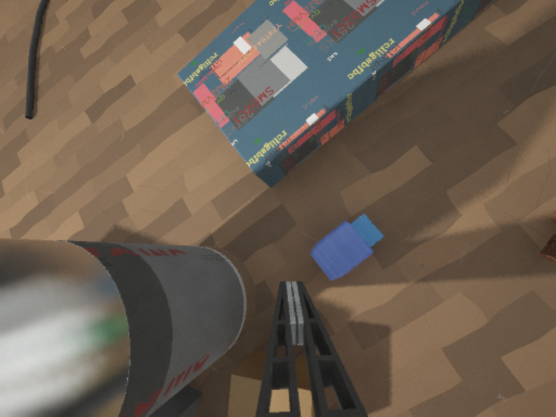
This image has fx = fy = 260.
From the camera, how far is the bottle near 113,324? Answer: 61 mm
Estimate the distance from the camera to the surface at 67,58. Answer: 227 mm
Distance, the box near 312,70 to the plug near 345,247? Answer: 91 mm
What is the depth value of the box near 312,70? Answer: 132 mm
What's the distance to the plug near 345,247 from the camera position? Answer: 130 mm
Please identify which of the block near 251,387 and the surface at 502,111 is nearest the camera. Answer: the block near 251,387
